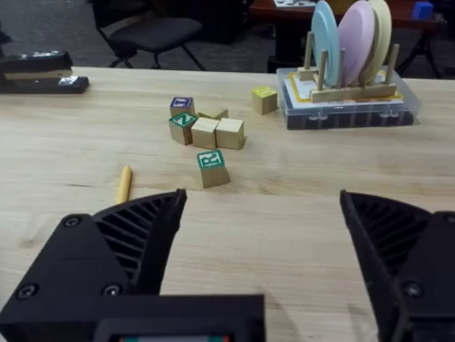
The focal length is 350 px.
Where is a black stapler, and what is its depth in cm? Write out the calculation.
Location: (35, 72)
Endpoints: (28, 53), (28, 93)
Size in the image = 93 - 53 = 40 px
Actual size ~ 6.5 cm
Distance = focal length * actual size / size in the image = 350 * 6.5 / 40 = 56.9 cm
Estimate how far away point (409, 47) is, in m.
2.59
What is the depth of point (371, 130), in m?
0.51
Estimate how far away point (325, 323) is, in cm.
28.9
